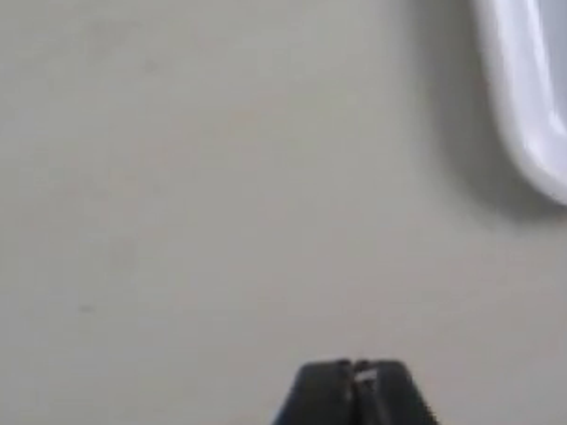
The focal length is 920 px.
the point at x=517, y=90 depth estimate (centimetres) = 23.8
the point at x=118, y=41 depth value (centimetres) = 24.3
Euclidean distance the point at x=517, y=90 to the point at x=357, y=342 (centimetres) = 8.1
camera depth of the point at x=349, y=92 (centimetres) = 24.5
camera depth of the point at x=357, y=342 (centimetres) = 25.4
